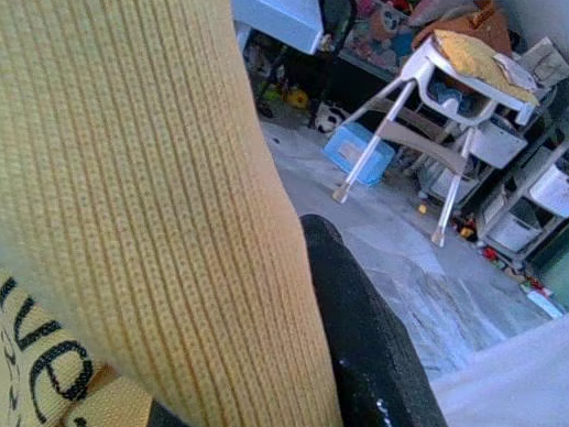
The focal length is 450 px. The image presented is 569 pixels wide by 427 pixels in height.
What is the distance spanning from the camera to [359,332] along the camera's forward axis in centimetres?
6.4

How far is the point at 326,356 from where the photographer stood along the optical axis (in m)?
0.063

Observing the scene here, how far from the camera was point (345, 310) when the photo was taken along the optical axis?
0.066 metres

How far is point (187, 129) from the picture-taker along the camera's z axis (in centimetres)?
6.0

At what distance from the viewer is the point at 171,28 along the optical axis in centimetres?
6.0

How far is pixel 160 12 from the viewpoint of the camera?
0.196 ft

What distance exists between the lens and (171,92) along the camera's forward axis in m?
0.060
